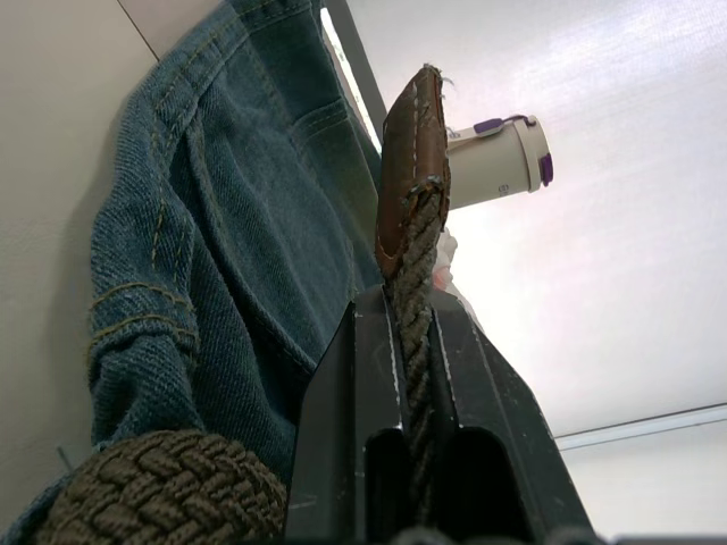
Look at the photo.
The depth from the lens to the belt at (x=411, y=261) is 7.4cm.
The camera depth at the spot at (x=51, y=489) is 6.8cm.
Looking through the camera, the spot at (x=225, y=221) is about 15.7cm away.
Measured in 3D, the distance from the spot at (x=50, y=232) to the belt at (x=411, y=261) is 8.8cm.
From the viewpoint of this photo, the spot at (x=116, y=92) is 13.9cm away.
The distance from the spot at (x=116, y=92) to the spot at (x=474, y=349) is 13.7cm.
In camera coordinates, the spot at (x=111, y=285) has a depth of 8.9cm.
